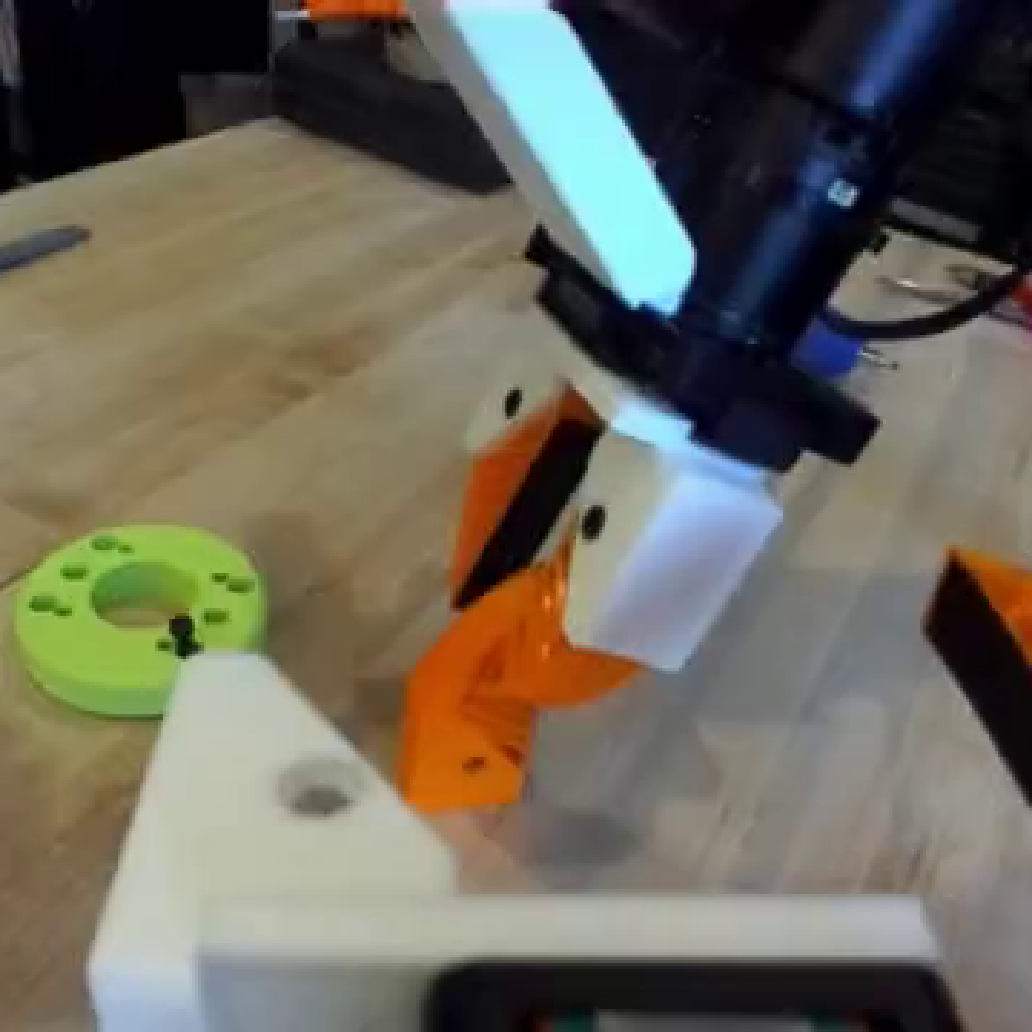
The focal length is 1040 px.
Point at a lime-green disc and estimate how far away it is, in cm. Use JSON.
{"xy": [133, 577], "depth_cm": 39.9}
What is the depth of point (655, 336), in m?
0.245
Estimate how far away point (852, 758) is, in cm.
38.7
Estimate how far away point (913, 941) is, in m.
0.086
